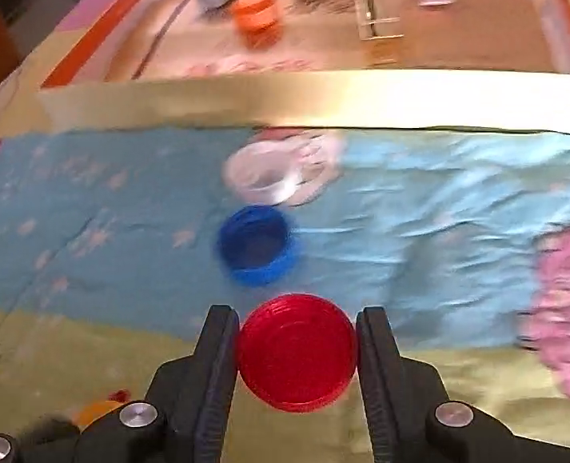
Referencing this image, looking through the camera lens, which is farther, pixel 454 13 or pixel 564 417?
pixel 454 13

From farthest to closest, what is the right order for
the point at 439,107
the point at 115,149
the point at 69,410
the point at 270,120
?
1. the point at 115,149
2. the point at 270,120
3. the point at 439,107
4. the point at 69,410

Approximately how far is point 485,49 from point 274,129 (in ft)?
0.41

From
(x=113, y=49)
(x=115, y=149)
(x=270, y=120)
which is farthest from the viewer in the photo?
(x=113, y=49)

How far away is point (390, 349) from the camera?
0.341 ft

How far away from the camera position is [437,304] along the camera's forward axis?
164mm

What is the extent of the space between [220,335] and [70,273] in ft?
0.44

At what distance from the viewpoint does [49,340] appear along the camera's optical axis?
0.19 metres

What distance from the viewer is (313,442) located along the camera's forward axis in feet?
0.48

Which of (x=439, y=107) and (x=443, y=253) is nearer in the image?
(x=443, y=253)

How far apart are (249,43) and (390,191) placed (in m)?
0.15

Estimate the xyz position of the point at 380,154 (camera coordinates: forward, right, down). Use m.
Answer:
(0.211, 0.042, -0.033)

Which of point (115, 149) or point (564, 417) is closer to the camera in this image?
point (564, 417)

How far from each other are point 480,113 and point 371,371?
0.475 feet

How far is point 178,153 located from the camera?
241mm

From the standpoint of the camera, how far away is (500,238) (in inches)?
6.80

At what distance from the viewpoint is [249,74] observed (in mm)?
214

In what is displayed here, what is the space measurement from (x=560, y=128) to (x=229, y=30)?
0.21 metres

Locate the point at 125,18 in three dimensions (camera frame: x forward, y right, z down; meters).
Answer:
(0.325, -0.119, -0.154)

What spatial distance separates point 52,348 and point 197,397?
0.431ft

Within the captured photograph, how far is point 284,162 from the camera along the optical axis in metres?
0.21

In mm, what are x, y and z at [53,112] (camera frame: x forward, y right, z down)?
(267, -140, -69)

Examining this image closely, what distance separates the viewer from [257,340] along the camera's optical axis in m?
0.13
